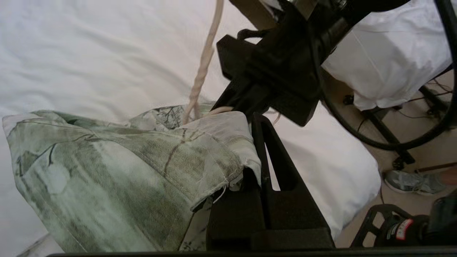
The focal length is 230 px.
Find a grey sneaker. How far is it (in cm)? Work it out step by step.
Pixel: (405, 182)
Endpoints: (414, 192), (415, 172)
Size in pixels = sqrt((415 - 414)**2 + (192 - 172)**2) = 20 px
Real size ~ 10.0 cm
Distance = focal length * real size / size in pixels = 230 * 10.0 / 20 = 115.0 cm
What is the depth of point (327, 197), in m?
0.435
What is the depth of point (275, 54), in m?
0.191
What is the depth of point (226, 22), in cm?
53.3
